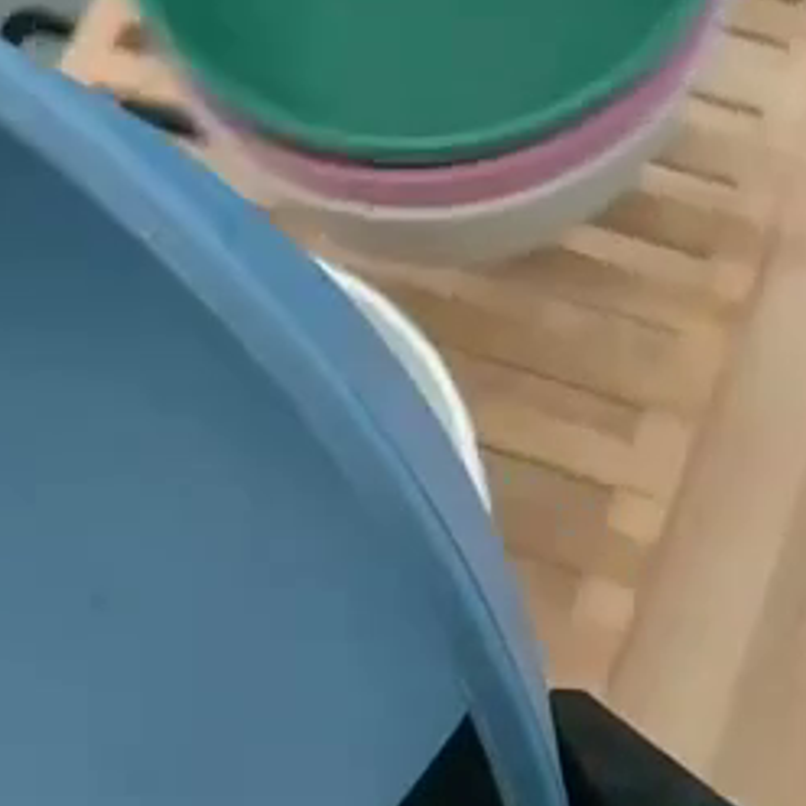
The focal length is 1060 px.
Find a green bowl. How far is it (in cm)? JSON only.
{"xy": [391, 63], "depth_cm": 26.6}
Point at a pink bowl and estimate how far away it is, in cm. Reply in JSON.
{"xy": [476, 180], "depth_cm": 23.9}
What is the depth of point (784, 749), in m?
0.44
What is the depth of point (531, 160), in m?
0.24
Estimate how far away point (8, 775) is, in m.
0.14
